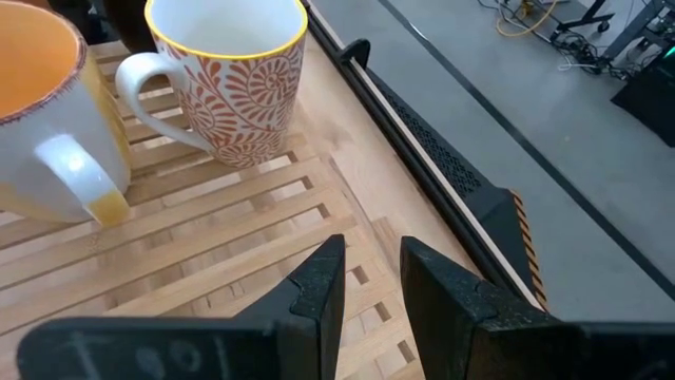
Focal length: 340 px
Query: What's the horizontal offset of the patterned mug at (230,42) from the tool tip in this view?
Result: Should be 3.3in to the left.
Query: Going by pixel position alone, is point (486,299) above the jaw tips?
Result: No.
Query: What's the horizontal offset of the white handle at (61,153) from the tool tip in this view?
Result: Should be 5.2in to the left.
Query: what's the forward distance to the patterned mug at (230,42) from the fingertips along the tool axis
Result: Something like 5.9in.
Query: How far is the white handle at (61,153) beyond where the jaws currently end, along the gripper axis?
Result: Estimated 1.9in.
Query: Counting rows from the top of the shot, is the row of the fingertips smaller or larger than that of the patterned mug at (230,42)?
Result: The row number is larger for the fingertips.
